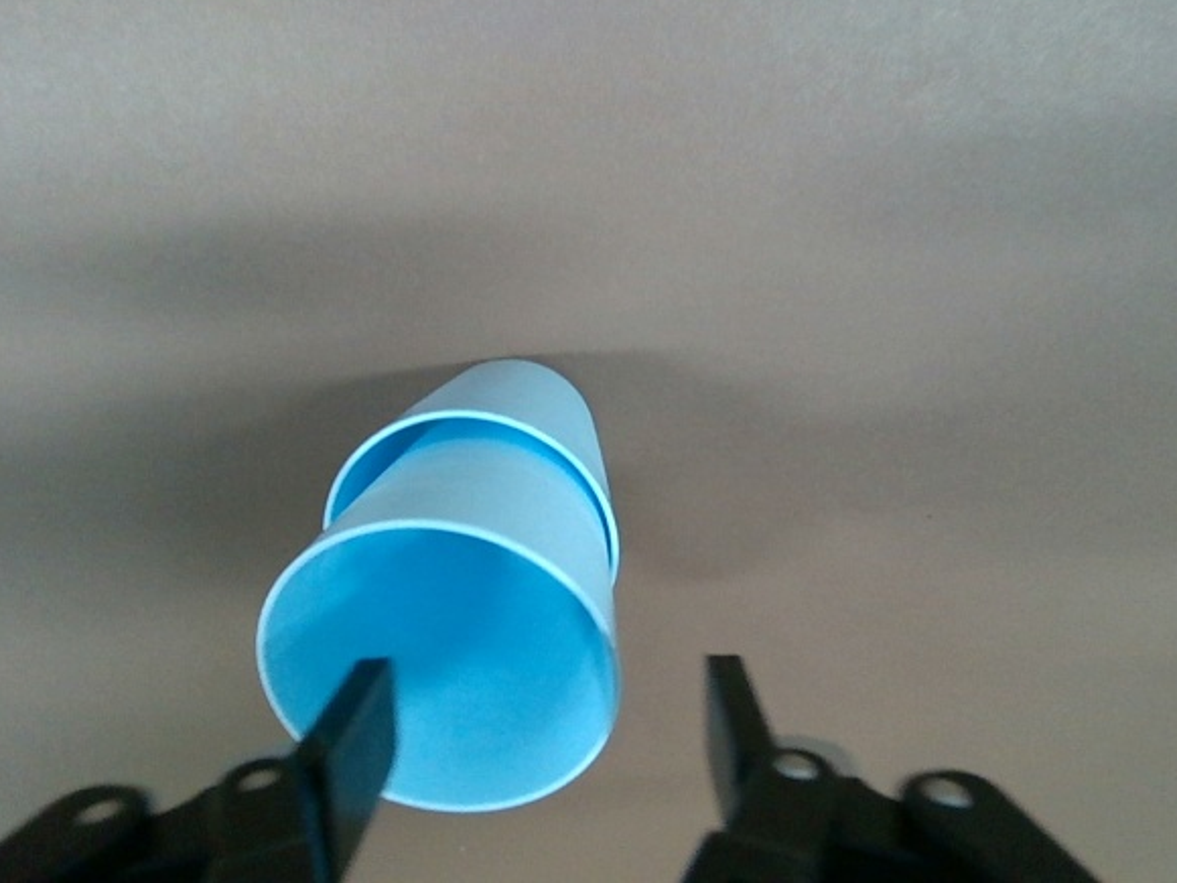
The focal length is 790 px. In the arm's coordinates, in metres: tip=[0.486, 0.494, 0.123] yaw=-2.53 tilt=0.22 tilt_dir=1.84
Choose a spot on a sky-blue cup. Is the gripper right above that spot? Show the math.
Sky-blue cup: at (461, 563)
Going straight down, the gripper lands at: (561, 635)
Error right in the picture ≈ -0.031 m
Error up in the picture ≈ -0.003 m
Picture right, in the arm's axes = (cos(yaw), sin(yaw)) = (cos(-2.53), sin(-2.53)) = (-0.819, -0.574)
Picture up, in the arm's axes = (-sin(yaw), cos(yaw)) = (0.574, -0.819)
Move = error right · picture right + error up · picture up = -0.031 · (-0.819, -0.574) + (-0.003) · (0.574, -0.819) = (0.024, 0.020) m
New position = tip + move = (0.486, 0.494) + (0.024, 0.020) = (0.510, 0.514) m
Distance to move = √(0.024² + 0.020²) = 0.031 m
Lined up (within 0.02 m)? 0.031 ≥ 0.02, so no
